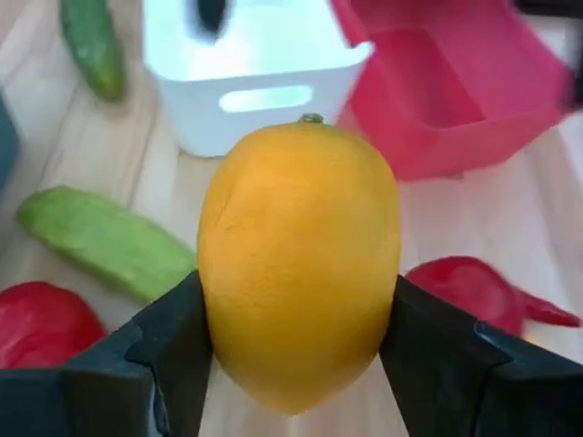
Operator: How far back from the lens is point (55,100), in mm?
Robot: 305 millimeters
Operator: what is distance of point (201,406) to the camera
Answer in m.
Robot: 0.088 meters
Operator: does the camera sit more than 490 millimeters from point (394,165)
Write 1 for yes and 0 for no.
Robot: 0
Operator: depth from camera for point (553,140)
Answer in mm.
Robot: 342 millimeters
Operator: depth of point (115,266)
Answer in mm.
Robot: 205 millimeters
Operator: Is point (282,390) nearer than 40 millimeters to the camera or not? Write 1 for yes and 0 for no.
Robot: 0
